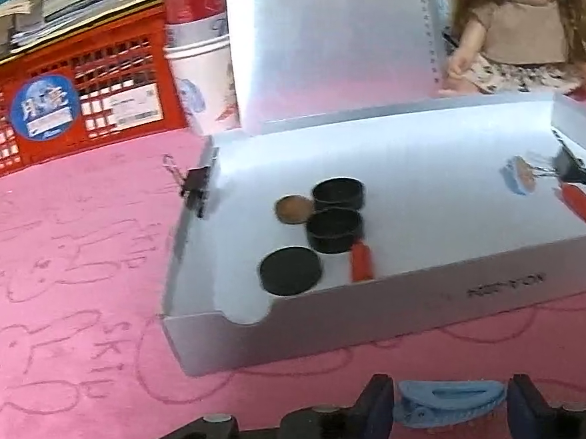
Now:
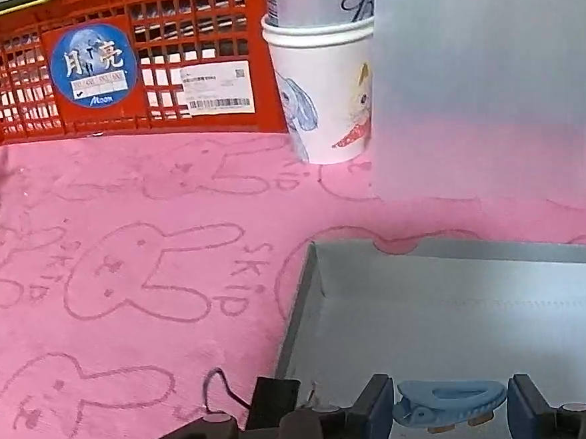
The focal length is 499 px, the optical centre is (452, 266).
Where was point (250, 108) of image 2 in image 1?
[159, 116]
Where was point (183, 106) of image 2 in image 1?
[112, 124]
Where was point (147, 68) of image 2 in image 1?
[85, 102]
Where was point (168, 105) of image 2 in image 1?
[102, 126]
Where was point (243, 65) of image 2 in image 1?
[152, 87]
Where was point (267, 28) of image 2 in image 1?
[168, 50]
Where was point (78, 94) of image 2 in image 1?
[33, 132]
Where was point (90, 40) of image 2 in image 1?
[42, 89]
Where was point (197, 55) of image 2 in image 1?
[120, 86]
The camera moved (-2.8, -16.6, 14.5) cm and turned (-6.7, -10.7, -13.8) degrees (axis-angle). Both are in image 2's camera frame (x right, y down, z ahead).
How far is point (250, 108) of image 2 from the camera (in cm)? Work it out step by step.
Match in image 1: (159, 116)
Lens distortion: too large to triangulate
Depth ≈ 34.6 cm
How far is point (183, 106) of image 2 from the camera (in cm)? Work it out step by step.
Match in image 1: (112, 124)
Lens distortion: too large to triangulate
Depth ≈ 34.4 cm
